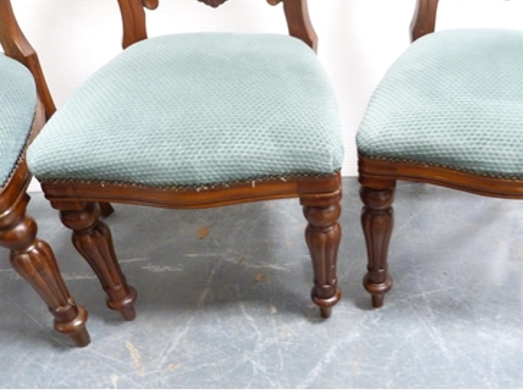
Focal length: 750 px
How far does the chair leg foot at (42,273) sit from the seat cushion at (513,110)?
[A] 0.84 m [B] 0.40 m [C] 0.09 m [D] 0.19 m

[A] 0.84 m

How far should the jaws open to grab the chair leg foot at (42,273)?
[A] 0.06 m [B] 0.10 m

[A] 0.06 m

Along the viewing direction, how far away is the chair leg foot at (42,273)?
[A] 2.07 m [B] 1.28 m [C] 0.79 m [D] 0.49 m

[B] 1.28 m

